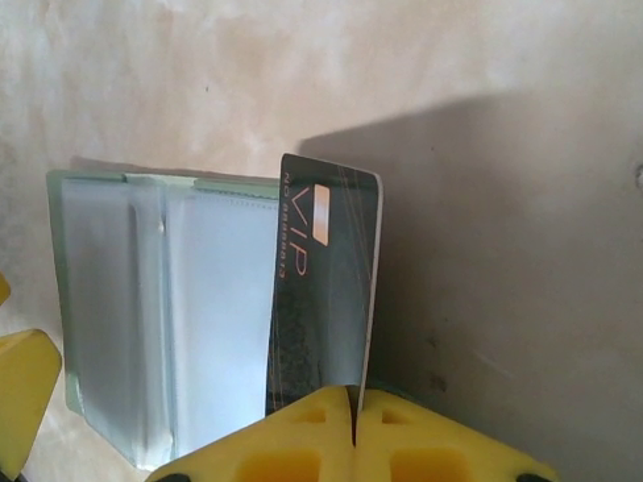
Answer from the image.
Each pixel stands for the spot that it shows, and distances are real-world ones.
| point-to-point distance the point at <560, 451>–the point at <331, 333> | 4.5 centimetres. |
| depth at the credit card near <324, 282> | 10.2 centimetres. |
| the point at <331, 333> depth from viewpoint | 10.1 centimetres. |
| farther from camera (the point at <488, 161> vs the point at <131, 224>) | The point at <131, 224>. |
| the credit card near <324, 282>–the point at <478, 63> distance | 5.0 centimetres. |
